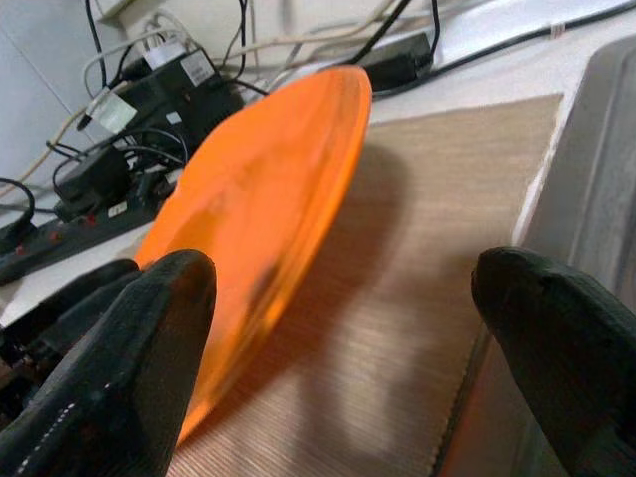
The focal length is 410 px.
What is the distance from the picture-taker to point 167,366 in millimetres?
68

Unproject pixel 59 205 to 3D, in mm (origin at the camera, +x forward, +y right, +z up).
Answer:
(447, -291, 37)

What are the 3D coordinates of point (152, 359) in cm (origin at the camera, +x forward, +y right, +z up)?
(6.2, -2.6, -1.9)

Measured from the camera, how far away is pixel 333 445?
13.3 cm

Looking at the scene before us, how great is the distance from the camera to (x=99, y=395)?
0.05 metres

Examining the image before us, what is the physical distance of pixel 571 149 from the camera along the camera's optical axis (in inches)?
7.94

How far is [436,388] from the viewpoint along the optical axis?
0.438 ft

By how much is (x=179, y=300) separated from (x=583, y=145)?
0.693ft

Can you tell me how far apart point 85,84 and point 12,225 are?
225 millimetres

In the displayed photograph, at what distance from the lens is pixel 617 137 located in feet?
0.64

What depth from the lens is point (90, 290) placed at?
23.8 centimetres

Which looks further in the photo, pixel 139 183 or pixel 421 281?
pixel 139 183

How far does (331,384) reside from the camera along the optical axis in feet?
0.50

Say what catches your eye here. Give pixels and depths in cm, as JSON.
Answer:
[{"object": "plate", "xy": [268, 169], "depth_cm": 23.0}]

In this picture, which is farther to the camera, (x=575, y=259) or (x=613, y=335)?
(x=575, y=259)

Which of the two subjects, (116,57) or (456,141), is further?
(116,57)

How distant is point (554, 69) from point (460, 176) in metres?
0.13

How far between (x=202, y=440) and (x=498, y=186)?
18.0 cm
